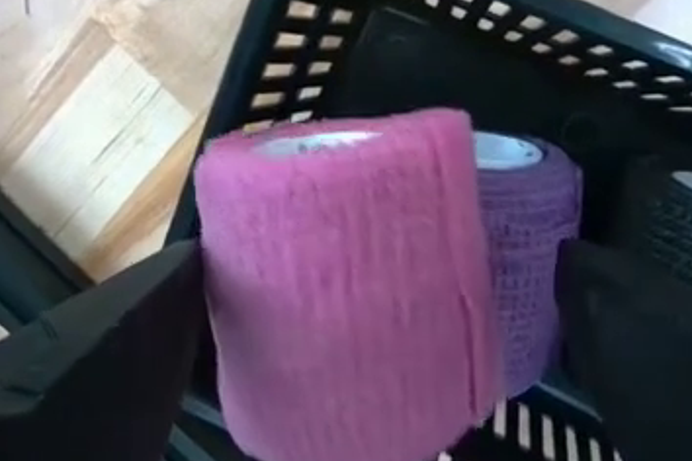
tool-frame move to the black basket seen at <341, 30> ... left 7 millimeters / up 30 millimeters / forward 63 millimeters
depth reading for the pink roll seen at <350, 286> ... 93 millimeters
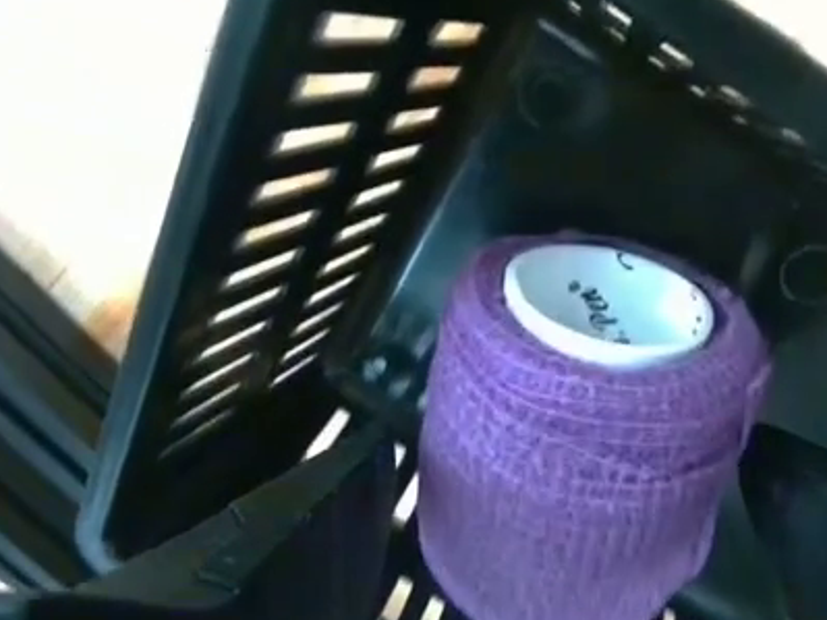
tool-frame move to the basket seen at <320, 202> ... left 36 millimeters / up 41 millimeters / back 4 millimeters
depth reading for the purple roll ... 82 millimeters
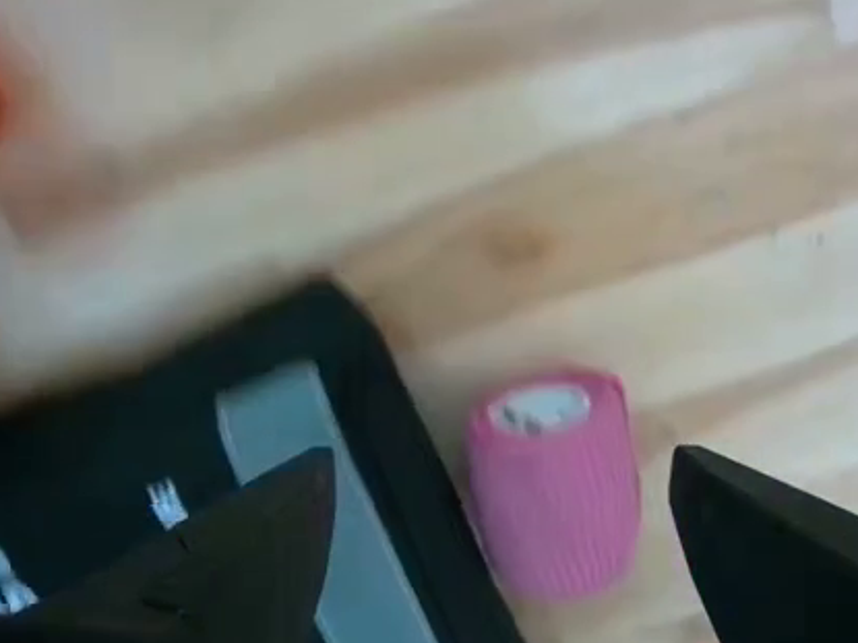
tool-frame move to the pink roll ... right 20 millimeters / down 39 millimeters / forward 60 millimeters
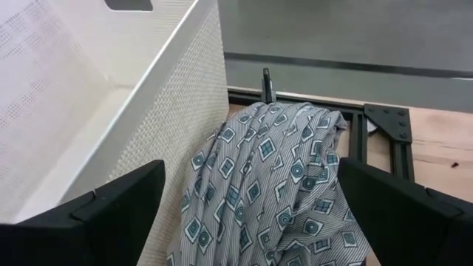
tool-frame move to the grey cloth seen at <273, 184> ... right 25 millimeters / down 67 millimeters / forward 96 millimeters
